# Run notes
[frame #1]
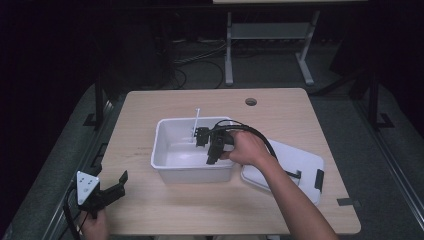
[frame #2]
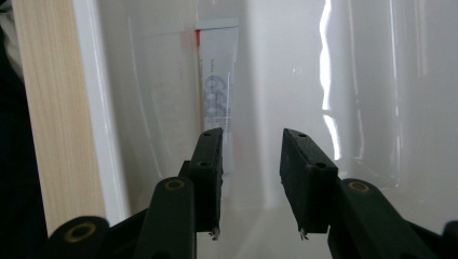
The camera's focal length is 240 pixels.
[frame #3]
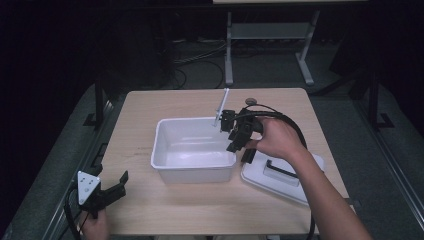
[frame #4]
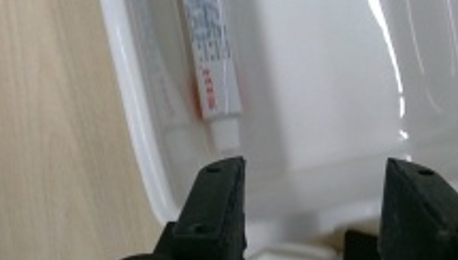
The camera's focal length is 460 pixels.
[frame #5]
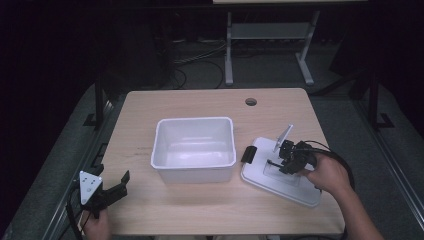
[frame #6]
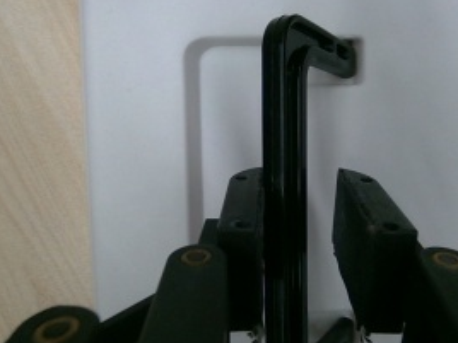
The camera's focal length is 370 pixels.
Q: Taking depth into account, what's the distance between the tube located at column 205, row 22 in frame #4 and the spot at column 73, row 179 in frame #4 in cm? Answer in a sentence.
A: The distance is about 11.6 centimetres.
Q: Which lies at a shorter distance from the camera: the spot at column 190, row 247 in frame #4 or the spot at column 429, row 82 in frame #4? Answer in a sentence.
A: It looks like the spot at column 190, row 247 in frame #4 is nearer.
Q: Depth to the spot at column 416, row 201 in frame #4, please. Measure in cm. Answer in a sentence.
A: The depth is 8.1 centimetres.
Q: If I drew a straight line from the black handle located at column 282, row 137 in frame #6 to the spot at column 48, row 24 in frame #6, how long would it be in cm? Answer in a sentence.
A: That's roughly 11.6 centimetres.
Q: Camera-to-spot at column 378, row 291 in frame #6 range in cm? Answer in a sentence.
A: It's about 7.1 centimetres away.
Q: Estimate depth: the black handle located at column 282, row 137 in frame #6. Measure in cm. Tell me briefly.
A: About 8.4 centimetres.
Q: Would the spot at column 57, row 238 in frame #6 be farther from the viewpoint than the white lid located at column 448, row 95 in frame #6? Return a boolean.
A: true
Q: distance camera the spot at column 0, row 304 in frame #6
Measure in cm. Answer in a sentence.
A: It's roughly 15.9 centimetres from the lens.
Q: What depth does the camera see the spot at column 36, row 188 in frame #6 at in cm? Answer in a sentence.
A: The spot at column 36, row 188 in frame #6 sits about 15.5 centimetres away.
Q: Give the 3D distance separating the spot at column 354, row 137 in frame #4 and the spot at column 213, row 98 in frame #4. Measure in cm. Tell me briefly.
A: About 8.4 centimetres, straight-line.
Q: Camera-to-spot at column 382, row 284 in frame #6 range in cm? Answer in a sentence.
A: The depth is 7.1 centimetres.
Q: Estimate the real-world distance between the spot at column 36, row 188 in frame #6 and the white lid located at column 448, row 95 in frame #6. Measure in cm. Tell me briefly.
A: Somewhere around 16.3 centimetres.
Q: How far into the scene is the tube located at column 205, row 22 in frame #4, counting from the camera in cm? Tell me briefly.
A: Close to 26.6 centimetres.
